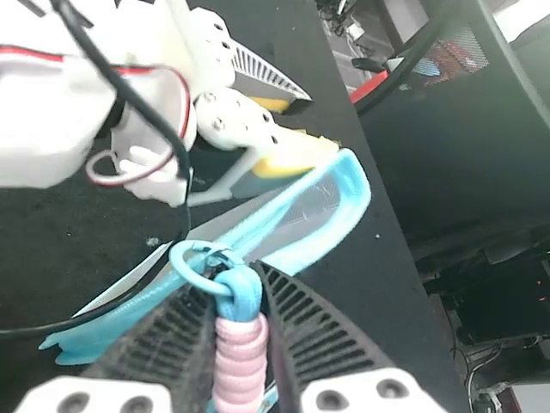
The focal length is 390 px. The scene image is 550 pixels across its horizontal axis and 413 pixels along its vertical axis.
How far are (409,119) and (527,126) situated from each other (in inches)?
7.66

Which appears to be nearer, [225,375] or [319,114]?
[225,375]

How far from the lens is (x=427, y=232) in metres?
0.706

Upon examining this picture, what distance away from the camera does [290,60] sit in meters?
0.583

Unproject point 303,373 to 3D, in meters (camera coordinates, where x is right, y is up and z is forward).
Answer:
(0.007, -0.038, 0.086)

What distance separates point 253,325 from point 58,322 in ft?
0.779

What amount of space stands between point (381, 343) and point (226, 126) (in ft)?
1.244

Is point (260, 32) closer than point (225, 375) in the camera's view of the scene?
No

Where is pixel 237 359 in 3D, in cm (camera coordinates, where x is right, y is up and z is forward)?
(-0.9, -4.4, 11.0)

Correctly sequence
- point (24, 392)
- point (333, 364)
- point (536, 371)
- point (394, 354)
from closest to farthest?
point (333, 364) → point (24, 392) → point (394, 354) → point (536, 371)

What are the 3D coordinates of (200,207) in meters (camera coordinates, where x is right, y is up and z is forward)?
(-0.069, -0.005, 0.388)

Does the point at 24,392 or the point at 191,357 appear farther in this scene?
the point at 24,392

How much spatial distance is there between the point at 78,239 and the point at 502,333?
4.375 feet

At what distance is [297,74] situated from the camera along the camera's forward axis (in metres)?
0.580

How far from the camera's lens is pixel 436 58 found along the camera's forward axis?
27.44 inches

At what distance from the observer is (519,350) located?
1423mm

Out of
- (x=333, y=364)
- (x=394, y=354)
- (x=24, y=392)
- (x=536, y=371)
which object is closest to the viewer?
(x=333, y=364)

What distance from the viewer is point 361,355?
0.293 ft

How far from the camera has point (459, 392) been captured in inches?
19.02

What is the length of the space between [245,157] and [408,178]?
61.4cm

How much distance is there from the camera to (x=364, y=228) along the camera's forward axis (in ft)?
1.696

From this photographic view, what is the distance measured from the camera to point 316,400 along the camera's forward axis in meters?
0.076

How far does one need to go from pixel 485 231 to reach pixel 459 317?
2.756ft
